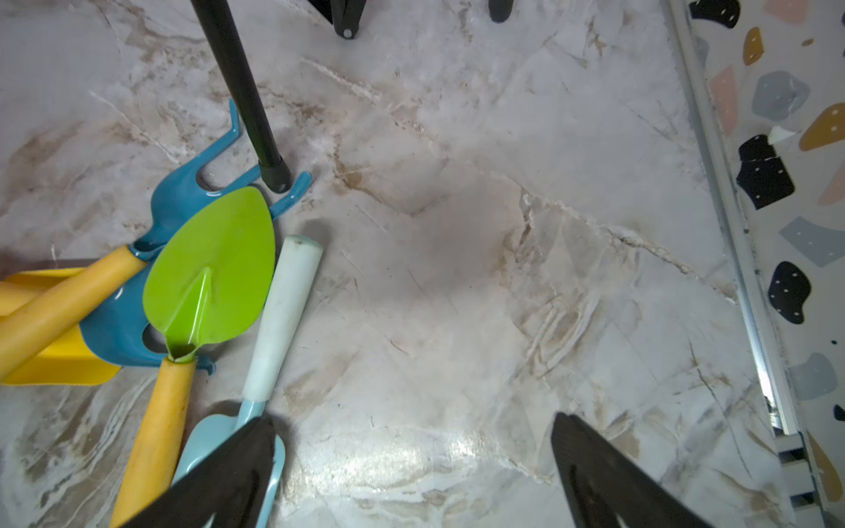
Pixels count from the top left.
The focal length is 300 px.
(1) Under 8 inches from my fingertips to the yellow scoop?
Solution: Nope.
